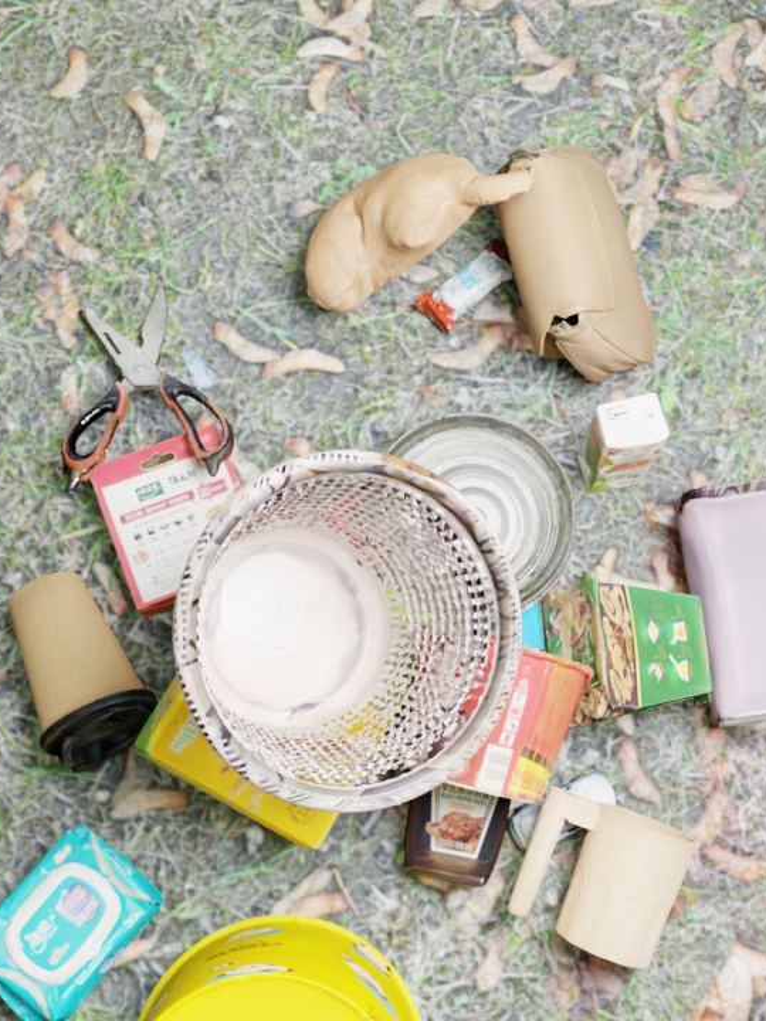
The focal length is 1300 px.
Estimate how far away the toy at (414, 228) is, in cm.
109.9
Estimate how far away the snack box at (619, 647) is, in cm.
106.3
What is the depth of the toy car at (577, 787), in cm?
105.7
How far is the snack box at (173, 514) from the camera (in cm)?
108.1
